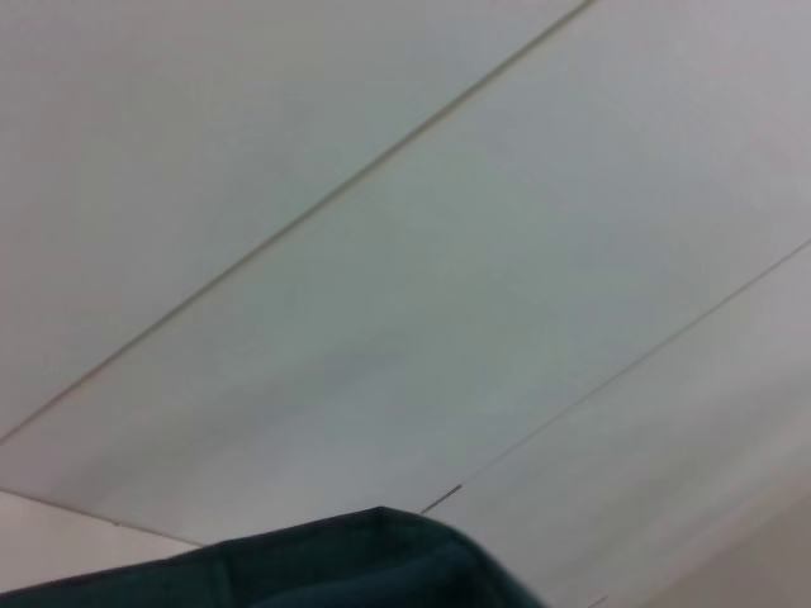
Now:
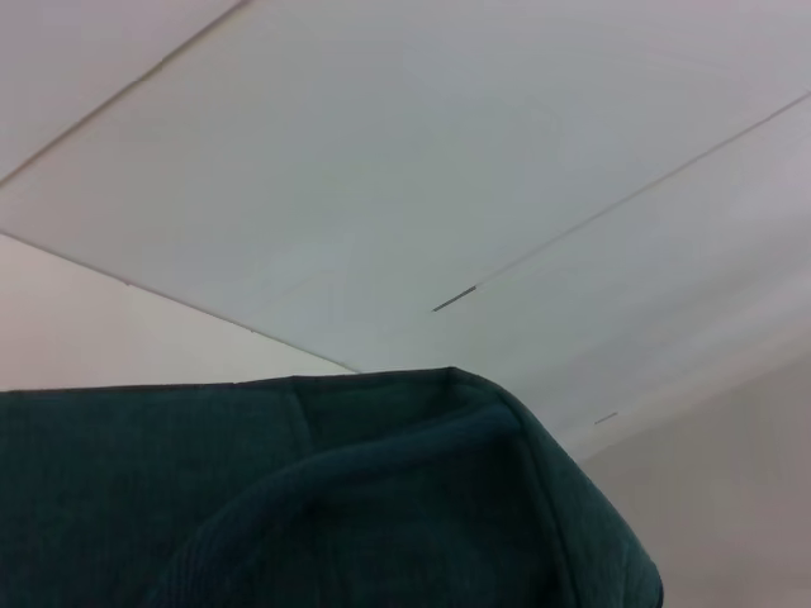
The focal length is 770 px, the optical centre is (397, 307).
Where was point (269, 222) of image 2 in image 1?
[261, 447]
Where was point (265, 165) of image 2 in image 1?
[260, 395]
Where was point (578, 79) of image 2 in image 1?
[545, 291]
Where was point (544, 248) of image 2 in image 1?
[525, 442]
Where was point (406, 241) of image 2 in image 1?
[393, 449]
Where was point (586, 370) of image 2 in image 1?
[575, 556]
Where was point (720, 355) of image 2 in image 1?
[702, 525]
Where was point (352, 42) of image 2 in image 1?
[343, 281]
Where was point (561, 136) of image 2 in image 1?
[534, 340]
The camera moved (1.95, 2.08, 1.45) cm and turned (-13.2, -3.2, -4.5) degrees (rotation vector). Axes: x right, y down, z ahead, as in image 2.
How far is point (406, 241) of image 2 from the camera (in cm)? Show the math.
Same point in image 1: (393, 449)
Lens distortion: small
Corrected for the turn = (393, 449) rotated by (13.2, 3.2, 4.5) degrees = (432, 271)
Parallax in y = 271 - 241 = 30 px
Pixels from centre = 271 - 307 = -36 px
Depth = (focal length * move down - pixels from centre * move ahead) / parallax = (770 * 2.08 - (-36) * 1.45) / 30 = (1601.6 - (-52.2)) / 30 = 1653.8 / 30 = 55.1 cm
